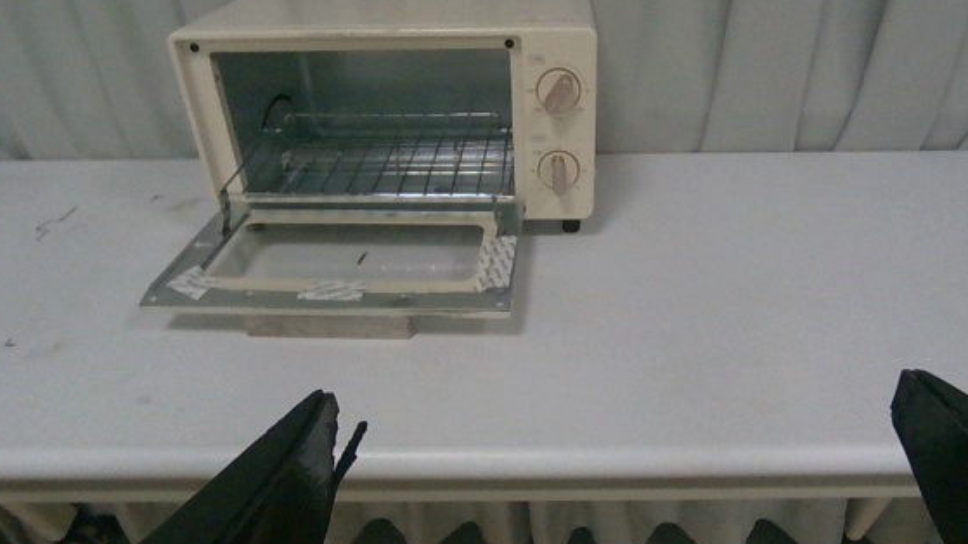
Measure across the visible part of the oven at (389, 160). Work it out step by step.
Physical span ≈ 36.7 cm
Edges: (201, 160), (593, 160)
Span in pixels = 593 − 201 = 392 px
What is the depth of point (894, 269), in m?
0.617
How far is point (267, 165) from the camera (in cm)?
69.6
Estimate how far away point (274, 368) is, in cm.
50.5
